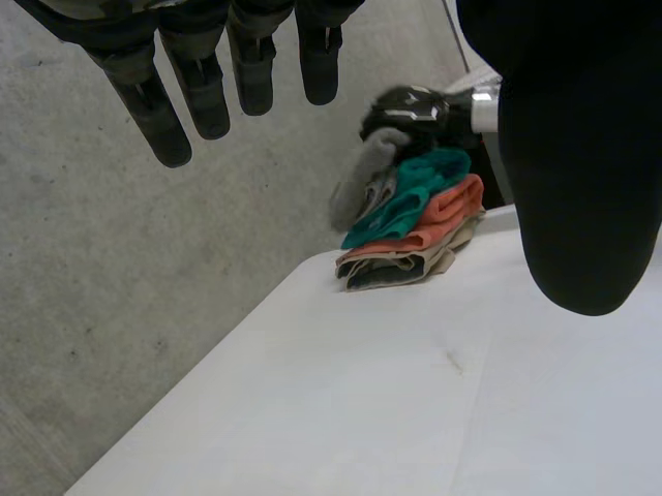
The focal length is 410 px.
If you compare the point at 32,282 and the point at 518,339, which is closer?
the point at 518,339

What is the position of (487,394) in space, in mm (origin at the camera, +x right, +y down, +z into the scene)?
(144, 132, 374)

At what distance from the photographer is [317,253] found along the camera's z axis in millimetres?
1091

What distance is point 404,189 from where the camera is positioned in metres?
0.60

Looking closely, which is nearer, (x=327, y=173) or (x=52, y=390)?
(x=52, y=390)

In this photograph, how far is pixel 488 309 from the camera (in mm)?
489

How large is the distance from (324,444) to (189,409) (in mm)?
288

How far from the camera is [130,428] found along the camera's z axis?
2.129 feet

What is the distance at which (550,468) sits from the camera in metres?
0.29

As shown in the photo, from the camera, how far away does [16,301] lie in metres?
0.56

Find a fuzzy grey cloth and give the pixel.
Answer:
(369,176)

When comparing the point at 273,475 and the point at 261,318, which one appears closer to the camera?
the point at 273,475

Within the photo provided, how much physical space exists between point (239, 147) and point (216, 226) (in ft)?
0.70

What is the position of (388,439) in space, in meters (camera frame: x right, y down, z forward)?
(0.053, 0.177, 0.379)

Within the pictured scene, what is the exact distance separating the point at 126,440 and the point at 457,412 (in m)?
0.51

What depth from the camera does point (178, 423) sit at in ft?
1.93

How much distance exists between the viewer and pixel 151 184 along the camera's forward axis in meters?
0.76

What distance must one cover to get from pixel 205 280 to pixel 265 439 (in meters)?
0.42
